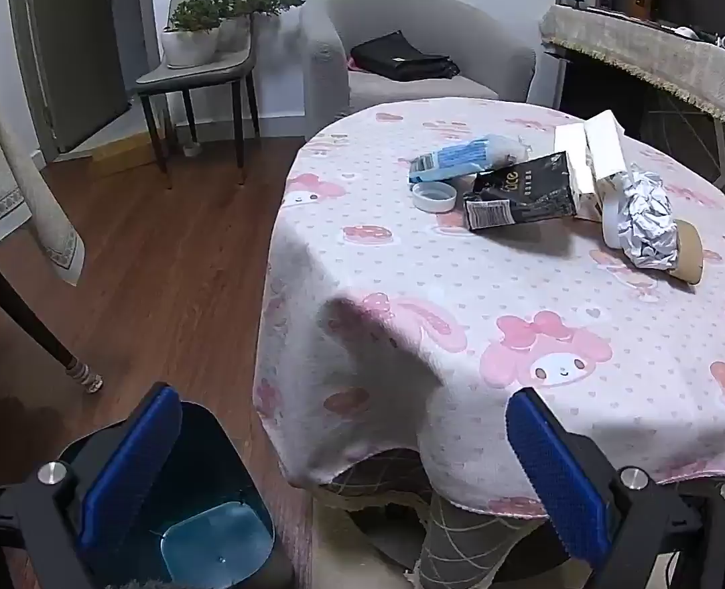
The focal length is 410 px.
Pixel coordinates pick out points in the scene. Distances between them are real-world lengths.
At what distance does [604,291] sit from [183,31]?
1439 millimetres

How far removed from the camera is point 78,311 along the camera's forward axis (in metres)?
0.907

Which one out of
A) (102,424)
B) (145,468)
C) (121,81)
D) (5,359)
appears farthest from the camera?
(121,81)

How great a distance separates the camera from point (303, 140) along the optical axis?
1689 mm

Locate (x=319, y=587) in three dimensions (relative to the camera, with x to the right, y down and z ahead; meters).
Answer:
(-0.056, 0.438, 0.500)

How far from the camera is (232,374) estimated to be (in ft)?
2.617

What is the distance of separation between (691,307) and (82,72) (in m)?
2.809

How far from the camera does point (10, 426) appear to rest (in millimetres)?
630

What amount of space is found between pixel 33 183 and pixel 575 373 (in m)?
0.665

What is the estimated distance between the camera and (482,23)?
114.0cm

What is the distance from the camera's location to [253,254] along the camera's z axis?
1.088 meters

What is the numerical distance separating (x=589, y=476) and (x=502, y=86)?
4.236 ft

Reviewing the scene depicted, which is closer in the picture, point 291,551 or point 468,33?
point 291,551

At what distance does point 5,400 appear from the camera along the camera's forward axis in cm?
67.4

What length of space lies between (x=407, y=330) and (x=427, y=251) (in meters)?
0.065

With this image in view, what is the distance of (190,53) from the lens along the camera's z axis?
1162 mm

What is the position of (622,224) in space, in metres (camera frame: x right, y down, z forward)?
(0.171, -0.043, 0.228)

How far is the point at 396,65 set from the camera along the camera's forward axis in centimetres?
116.5

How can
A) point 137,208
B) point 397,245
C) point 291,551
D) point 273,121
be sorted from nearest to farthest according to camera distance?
1. point 397,245
2. point 291,551
3. point 137,208
4. point 273,121

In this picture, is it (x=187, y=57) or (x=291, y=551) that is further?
(x=187, y=57)

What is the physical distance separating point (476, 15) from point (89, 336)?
1572 millimetres

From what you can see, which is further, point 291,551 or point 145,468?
point 291,551

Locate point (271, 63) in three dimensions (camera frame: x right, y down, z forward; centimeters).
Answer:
(-37.7, -97.4, 152.0)
